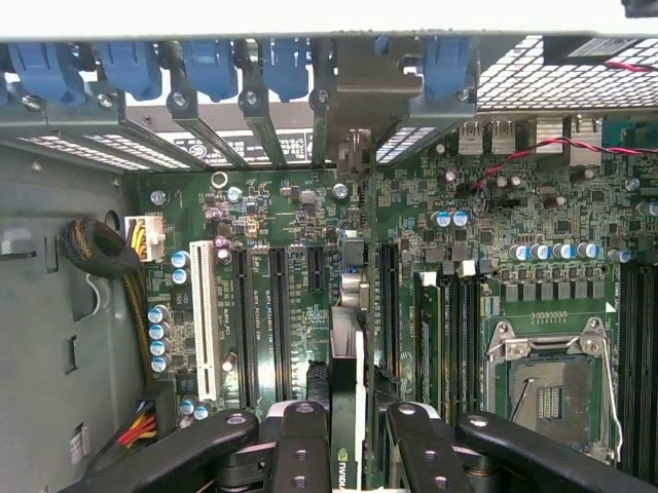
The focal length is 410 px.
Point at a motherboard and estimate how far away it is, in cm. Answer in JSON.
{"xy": [495, 292], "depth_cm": 23.3}
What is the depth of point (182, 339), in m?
0.227
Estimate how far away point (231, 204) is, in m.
0.224
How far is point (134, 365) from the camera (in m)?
0.221
